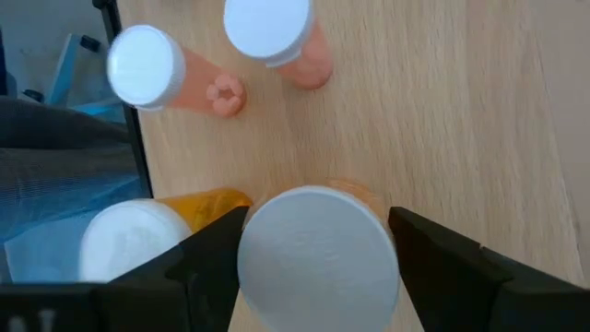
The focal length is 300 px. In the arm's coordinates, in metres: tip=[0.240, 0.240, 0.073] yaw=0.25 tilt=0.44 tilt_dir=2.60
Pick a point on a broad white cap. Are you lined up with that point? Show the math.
Broad white cap: pixel (318, 258)
Where the gripper would land: (322, 215)
Offset right in the picture ≈ 0.006 m
Offset up in the picture ≈ -0.006 m
Picture right, in the arm's axes = (cos(yaw), sin(yaw)) = (cos(0.25), sin(0.25)) = (0.969, 0.247)
Picture up, in the arm's axes = (-sin(yaw), cos(yaw)) = (-0.247, 0.969)
Move = offset right × picture right + offset up × picture up = 0.006 × (0.969, 0.247) + (-0.006) × (-0.247, 0.969) = (0.007, -0.004) m
New position = tip + move = (0.240, 0.240) + (0.007, -0.004) = (0.247, 0.236) m
Distance to move = √(0.007² + (-0.004)²) = 0.008 m
Lined up (within 0.02 m)? 0.008 < 0.02, so yes
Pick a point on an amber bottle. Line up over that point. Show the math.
Amber bottle: pixel (152, 235)
Where the gripper would land: (322, 215)
Offset right in the picture ≈ -0.052 m
Offset up in the picture ≈ -0.004 m
Picture right, in the arm's axes = (cos(yaw), sin(yaw)) = (cos(0.25), sin(0.25)) = (0.969, 0.247)
Picture up, in the arm's axes = (-sin(yaw), cos(yaw)) = (-0.247, 0.969)
Move = offset right × picture right + offset up × picture up = -0.052 × (0.969, 0.247) + (-0.004) × (-0.247, 0.969) = (-0.049, -0.017) m
New position = tip + move = (0.240, 0.240) + (-0.049, -0.017) = (0.191, 0.223) m
Distance to move = √((-0.049)² + (-0.017)²) = 0.052 m
Lined up to begin with (within 0.02 m)? 0.052 ≥ 0.02, so no
